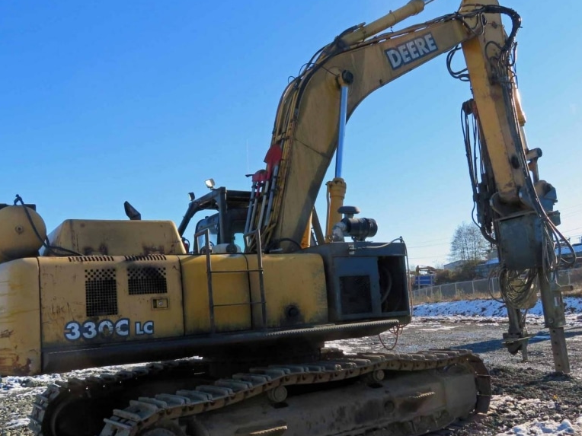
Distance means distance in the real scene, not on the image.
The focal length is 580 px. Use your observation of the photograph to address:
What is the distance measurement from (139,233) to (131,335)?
40.4 inches

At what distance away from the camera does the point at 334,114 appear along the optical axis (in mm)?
7491

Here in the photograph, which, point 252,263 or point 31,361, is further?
point 252,263

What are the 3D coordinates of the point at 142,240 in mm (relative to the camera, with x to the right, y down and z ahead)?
(-1382, 214, 5388)

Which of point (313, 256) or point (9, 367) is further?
point (313, 256)

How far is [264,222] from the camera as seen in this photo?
22.5 feet

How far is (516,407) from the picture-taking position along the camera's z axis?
22.6ft

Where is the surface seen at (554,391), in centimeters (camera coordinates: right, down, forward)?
(343, 226, 753)

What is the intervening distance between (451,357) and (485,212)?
3.73 meters

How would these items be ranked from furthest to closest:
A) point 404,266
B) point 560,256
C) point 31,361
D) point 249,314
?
point 560,256 > point 404,266 > point 249,314 > point 31,361

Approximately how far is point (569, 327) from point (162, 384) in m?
12.8

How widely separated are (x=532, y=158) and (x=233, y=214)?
16.9ft

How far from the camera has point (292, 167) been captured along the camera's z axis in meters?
7.00

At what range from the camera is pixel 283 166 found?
22.9ft

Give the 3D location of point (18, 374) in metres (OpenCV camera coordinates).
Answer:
(-2.18, 1.25, 4.55)

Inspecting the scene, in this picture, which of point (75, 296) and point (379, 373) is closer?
point (75, 296)

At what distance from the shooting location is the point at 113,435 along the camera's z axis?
456 cm

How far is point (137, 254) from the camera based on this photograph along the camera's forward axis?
5.31m

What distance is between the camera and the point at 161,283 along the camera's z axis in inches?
198

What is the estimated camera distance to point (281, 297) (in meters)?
5.60

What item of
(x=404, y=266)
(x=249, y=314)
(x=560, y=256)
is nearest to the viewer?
(x=249, y=314)

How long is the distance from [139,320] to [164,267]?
52 centimetres

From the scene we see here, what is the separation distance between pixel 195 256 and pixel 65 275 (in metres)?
1.17
